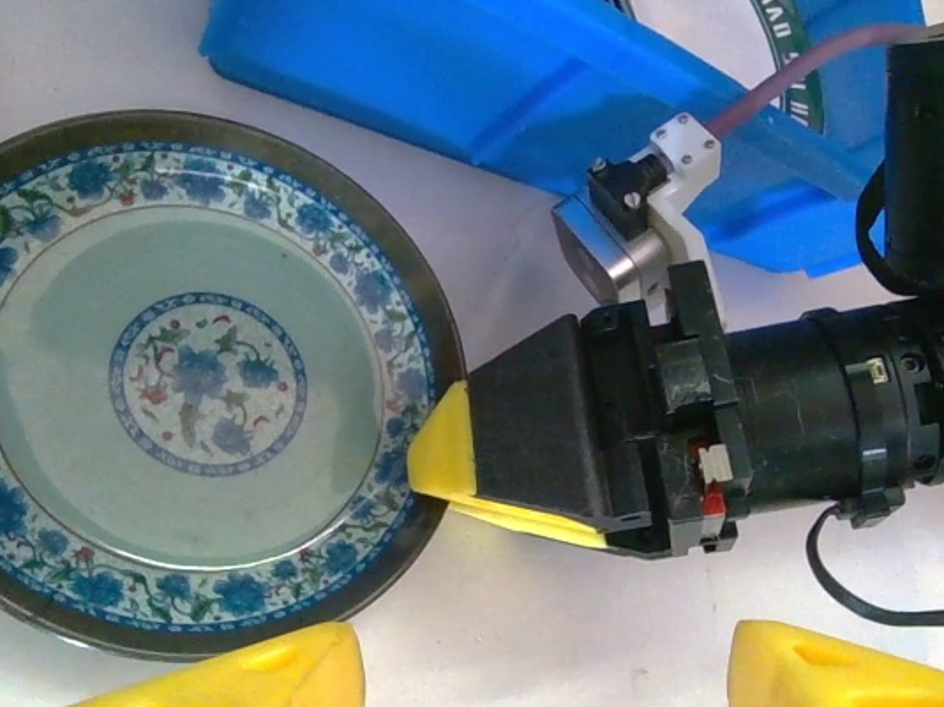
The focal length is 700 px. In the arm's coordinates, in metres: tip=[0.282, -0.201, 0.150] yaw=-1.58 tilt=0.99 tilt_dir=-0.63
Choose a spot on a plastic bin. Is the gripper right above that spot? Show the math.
Plastic bin: at (480, 66)
Where the gripper would land: (243, 637)
Gap right in the picture ≈ 0.039 m
Gap up in the picture ≈ 0.171 m
Picture right, in the arm's axes = (cos(yaw), sin(yaw)) = (cos(-1.58), sin(-1.58)) = (-0.009, -1.000)
Picture up, in the arm's axes = (-sin(yaw), cos(yaw)) = (1.000, -0.009)
Move = gap right × picture right + gap up × picture up = 0.039 × (-0.009, -1.000) + 0.171 × (1.000, -0.009) = (0.171, -0.041) m
New position = tip + move = (0.282, -0.201) + (0.171, -0.041) = (0.453, -0.242) m
Distance to move = √(0.171² + (-0.041)²) = 0.176 m
Lined up (within 0.02 m)? 0.176 ≥ 0.02, so no
